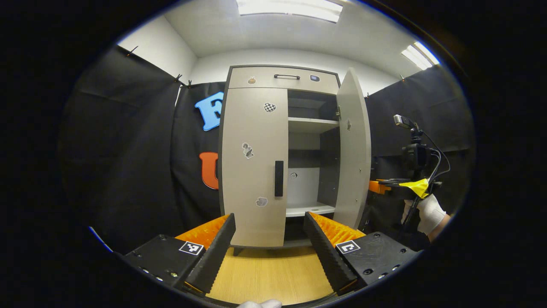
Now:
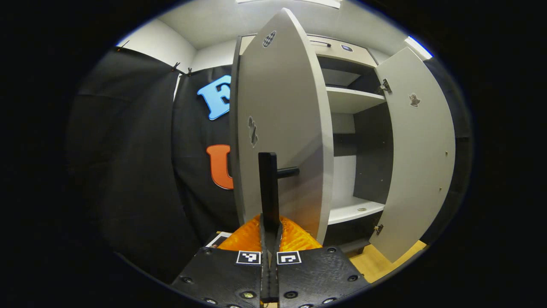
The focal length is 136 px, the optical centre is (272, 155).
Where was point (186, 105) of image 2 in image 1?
[185, 115]
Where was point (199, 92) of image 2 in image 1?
[196, 105]
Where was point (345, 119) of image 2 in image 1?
[313, 138]
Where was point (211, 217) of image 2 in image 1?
[199, 212]
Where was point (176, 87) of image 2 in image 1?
[177, 97]
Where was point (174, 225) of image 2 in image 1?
[166, 218]
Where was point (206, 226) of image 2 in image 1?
[192, 219]
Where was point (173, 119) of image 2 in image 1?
[173, 126]
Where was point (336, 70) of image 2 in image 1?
[306, 100]
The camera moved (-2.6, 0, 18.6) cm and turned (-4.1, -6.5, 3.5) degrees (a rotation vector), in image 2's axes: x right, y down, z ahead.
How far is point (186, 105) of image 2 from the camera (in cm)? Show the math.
Same point in image 1: (185, 115)
Lens distortion: too large to triangulate
Depth ≈ 69.2 cm
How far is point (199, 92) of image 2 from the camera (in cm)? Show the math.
Same point in image 1: (196, 105)
Lens distortion: too large to triangulate
Depth ≈ 69.8 cm
